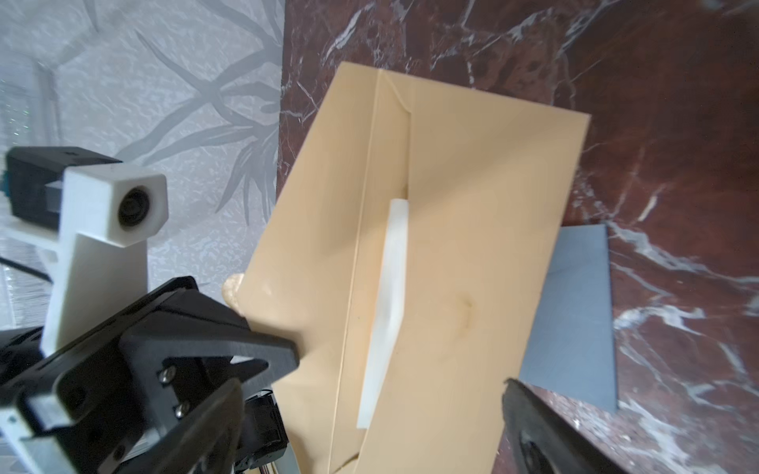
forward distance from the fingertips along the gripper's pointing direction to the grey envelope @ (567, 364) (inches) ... 3
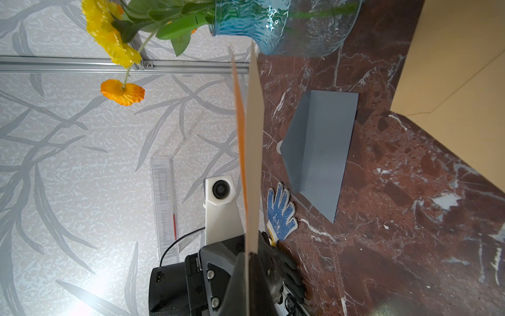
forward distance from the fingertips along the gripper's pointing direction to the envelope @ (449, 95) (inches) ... 5
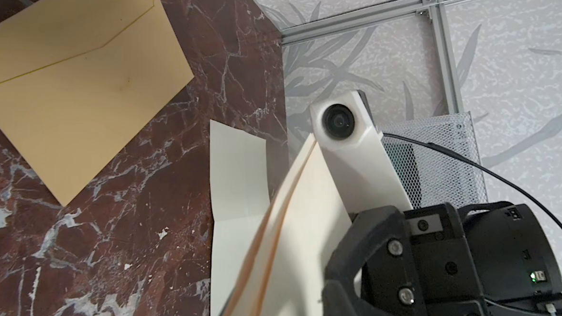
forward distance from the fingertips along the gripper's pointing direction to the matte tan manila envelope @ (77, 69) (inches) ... 8
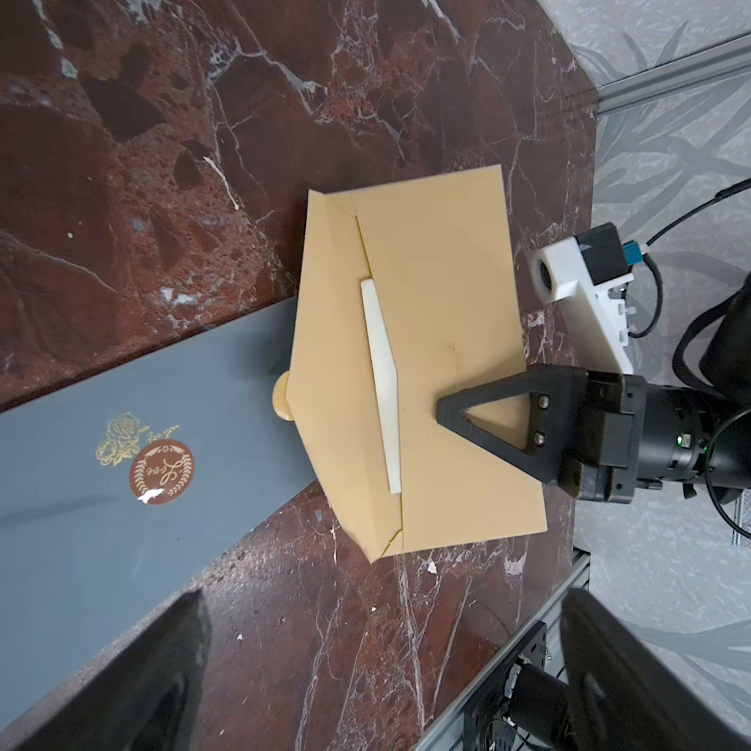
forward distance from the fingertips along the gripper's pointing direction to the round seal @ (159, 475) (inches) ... 4
